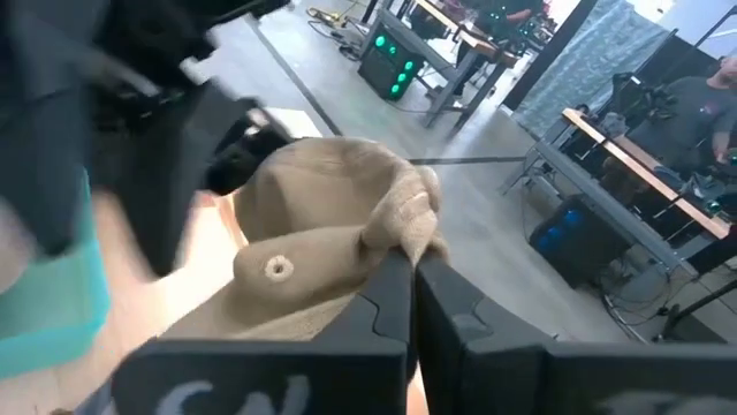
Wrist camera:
Which of the two, the top button at (278, 269) or the spot at pixel (636, 332), is further from the camera?
spot at pixel (636, 332)
If you measured from the camera, how much farther would the spot at pixel (134, 193) be than the spot at pixel (336, 329) (centimetres)? Just the number.
7
How far off is the spot at pixel (443, 219) from the top button at (278, 269) (centimetres)? Just the number.
246
Please tell me the depth of the spot at pixel (700, 34) as seen from the camera. [centimetres] Just the number.
340
Which of the spot at pixel (294, 72) and the spot at pixel (443, 219) is the camera farther from?
spot at pixel (294, 72)
Does the gap between the lens and the spot at pixel (635, 138) exceed 540 cm?
No
Measure the straight-line distance from the spot at pixel (635, 138) to the spot at pixel (336, 329). [centimetres] Just the number.
334
